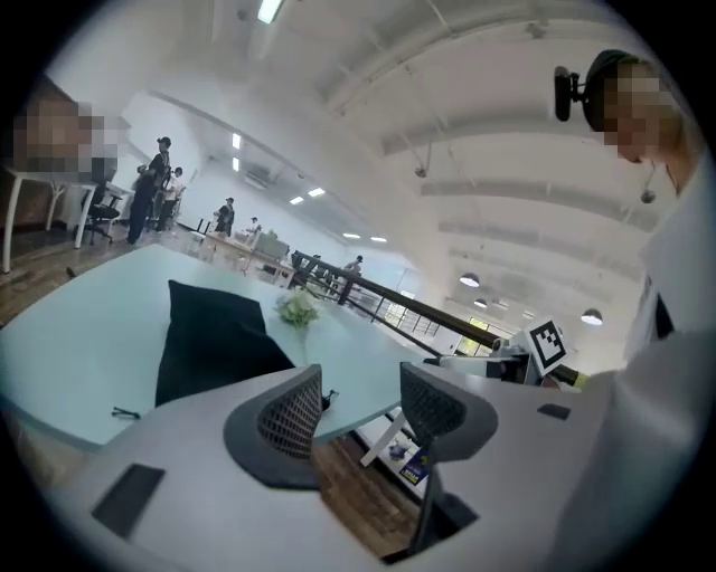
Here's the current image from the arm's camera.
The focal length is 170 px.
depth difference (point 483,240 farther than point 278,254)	2.06 meters
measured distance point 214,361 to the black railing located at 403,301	1.04 meters
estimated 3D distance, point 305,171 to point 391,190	1.94 meters
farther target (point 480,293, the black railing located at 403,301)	Point 480,293
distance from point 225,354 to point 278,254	2.13 meters
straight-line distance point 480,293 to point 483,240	2.36 meters
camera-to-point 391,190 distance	3.38 meters
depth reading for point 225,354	0.22 meters
